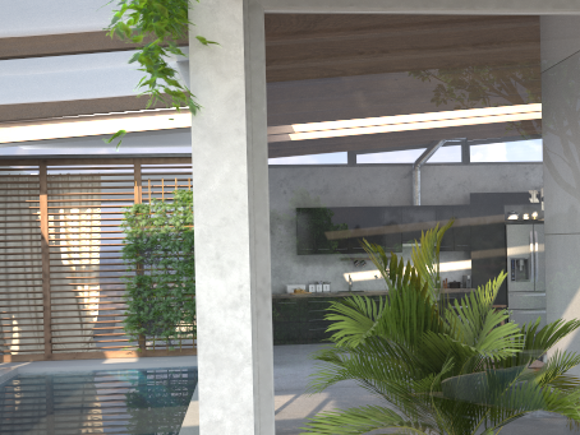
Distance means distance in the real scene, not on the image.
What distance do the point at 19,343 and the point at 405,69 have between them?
14.3 m

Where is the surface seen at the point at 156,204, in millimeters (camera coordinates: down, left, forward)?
(-188, 2018, 17712)

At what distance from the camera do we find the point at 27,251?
18205mm

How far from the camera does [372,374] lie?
4.46 m

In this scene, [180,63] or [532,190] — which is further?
[180,63]

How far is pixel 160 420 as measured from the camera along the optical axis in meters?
11.6

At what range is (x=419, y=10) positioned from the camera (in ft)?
14.7

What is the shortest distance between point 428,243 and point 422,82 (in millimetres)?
640

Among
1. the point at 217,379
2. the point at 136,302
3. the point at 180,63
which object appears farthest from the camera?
the point at 136,302

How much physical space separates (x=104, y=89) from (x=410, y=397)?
30.4ft

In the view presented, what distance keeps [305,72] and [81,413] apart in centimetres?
855

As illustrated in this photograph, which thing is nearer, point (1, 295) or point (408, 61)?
point (408, 61)

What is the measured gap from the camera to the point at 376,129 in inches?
176

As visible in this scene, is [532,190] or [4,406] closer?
[532,190]

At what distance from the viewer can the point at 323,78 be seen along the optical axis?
4481 mm

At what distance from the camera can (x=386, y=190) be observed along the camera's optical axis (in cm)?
448

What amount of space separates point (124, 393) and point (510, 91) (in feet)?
33.2

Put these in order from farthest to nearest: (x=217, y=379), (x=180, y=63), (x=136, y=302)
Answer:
(x=136, y=302) → (x=180, y=63) → (x=217, y=379)

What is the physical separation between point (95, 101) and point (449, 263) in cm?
1017

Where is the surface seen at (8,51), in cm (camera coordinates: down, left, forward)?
(-138, 233, 986)

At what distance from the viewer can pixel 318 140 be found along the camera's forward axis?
4472 millimetres

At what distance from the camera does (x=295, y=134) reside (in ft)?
14.7

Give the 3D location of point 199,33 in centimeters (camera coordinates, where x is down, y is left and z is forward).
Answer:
(-68, 33, 431)
